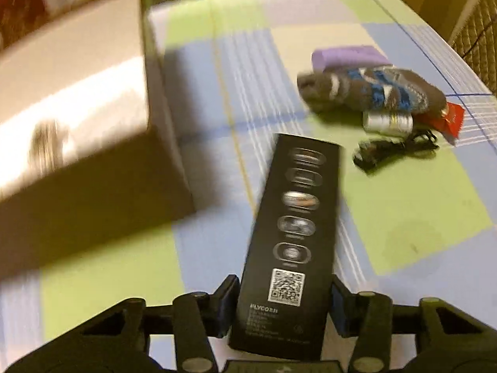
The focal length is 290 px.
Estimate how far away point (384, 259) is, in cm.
22.9
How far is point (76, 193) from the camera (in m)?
0.140
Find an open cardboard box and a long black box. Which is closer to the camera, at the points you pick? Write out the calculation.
Open cardboard box: pixel (67, 118), depth: about 27.3 cm
Long black box: pixel (296, 232), depth: about 14.1 cm
Compare the depths: 14.1 < 27.3
Closer: long black box
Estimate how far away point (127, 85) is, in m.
0.297
